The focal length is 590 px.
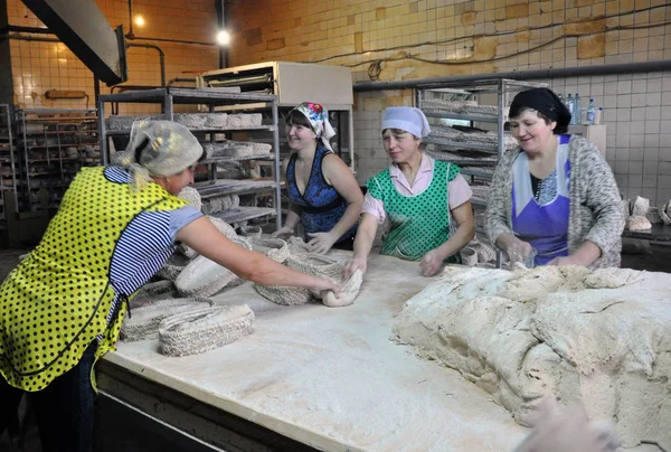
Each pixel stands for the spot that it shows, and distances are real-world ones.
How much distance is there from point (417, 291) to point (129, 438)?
1.17m

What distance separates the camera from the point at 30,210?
8.10m

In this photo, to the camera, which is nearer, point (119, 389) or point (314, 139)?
point (119, 389)

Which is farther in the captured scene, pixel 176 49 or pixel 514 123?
pixel 176 49

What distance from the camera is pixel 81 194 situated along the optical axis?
5.68 ft

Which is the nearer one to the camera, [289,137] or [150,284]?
[150,284]

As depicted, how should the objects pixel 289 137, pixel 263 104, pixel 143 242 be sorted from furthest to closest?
pixel 263 104 → pixel 289 137 → pixel 143 242

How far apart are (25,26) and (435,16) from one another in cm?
568

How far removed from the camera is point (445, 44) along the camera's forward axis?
7027 millimetres

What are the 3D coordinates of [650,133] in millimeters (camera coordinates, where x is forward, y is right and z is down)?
(5680, 3017, -884)

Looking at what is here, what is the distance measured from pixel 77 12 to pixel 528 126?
3573mm

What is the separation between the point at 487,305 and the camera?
5.57 ft

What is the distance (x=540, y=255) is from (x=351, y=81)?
556 cm

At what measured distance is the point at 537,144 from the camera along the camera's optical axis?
2385mm

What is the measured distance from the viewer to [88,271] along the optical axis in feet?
5.58

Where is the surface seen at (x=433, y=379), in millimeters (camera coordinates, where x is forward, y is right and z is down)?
(1577, 260, 409)

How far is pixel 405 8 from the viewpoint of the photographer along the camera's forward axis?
7.33 meters

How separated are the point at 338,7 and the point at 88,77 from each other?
4.04 meters

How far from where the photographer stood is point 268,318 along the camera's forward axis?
2.12 metres

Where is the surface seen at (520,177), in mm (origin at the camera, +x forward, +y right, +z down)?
(2480, 775, -204)

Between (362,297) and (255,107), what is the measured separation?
4097mm

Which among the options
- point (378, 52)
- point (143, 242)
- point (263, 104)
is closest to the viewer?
point (143, 242)

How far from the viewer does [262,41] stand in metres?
9.15
